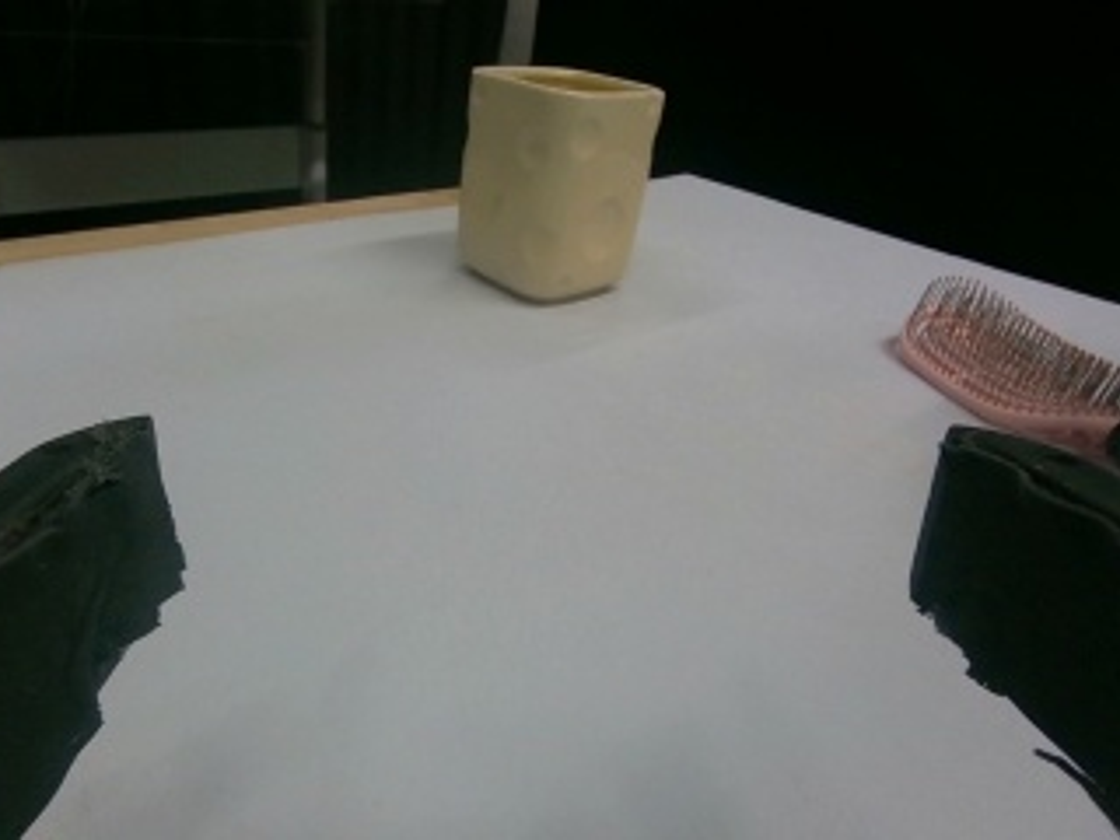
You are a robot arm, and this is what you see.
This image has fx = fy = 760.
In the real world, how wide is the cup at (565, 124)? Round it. Around 10 centimetres.
